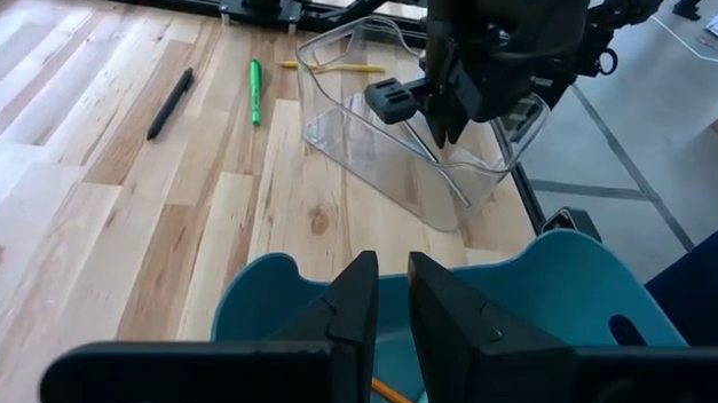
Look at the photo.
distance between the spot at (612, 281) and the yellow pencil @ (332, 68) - 471mm
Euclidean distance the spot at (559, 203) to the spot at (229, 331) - 1875mm
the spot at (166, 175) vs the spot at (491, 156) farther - The spot at (491, 156)
